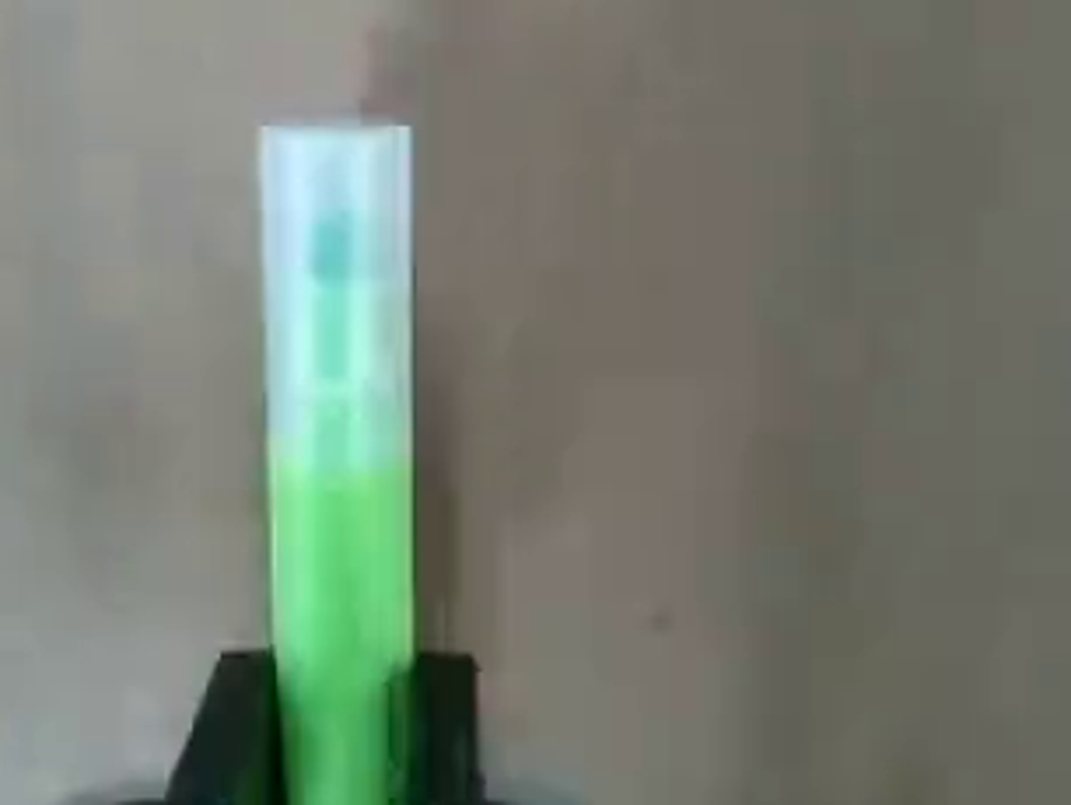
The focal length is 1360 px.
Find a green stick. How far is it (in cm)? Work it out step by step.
Location: (337, 481)
Edges: (270, 614), (414, 613)
Apparent size = √((414 - 270)² + (614 - 613)²) = 144 px
Actual size ≈ 1.6 cm
Distance from the camera = focal length · actual size / apparent size = 1360 · 1.6 / 144 = 15.1 cm
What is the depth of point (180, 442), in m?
0.19
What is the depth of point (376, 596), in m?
0.15
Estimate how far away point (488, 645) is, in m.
0.20
